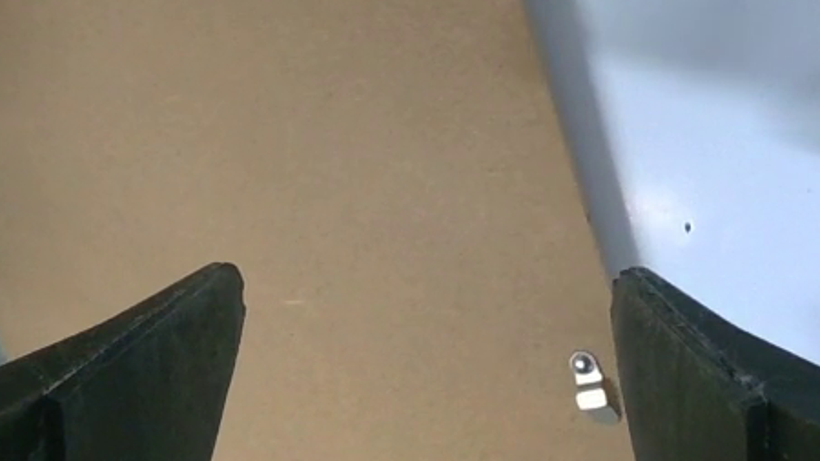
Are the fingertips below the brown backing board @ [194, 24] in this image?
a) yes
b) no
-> a
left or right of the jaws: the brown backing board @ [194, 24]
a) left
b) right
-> a
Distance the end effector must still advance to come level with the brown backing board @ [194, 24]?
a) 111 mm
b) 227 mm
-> a
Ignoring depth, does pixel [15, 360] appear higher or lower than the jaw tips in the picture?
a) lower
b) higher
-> a
